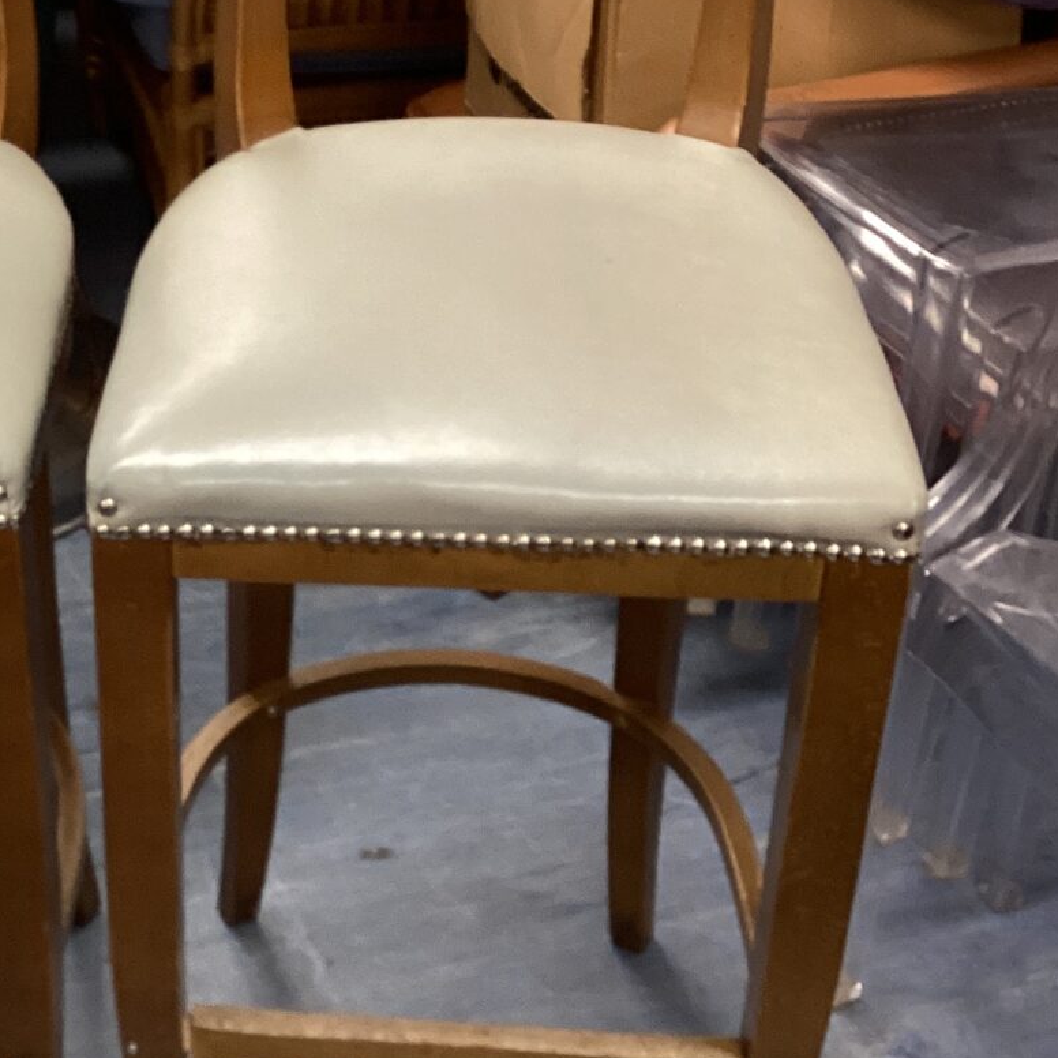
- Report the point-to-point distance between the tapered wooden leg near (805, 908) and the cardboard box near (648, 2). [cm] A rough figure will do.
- 92 cm
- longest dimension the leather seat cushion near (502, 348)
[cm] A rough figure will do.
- 43 cm
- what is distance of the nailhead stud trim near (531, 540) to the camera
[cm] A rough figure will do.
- 169 cm
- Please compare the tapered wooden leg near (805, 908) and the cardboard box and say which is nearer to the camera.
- the tapered wooden leg
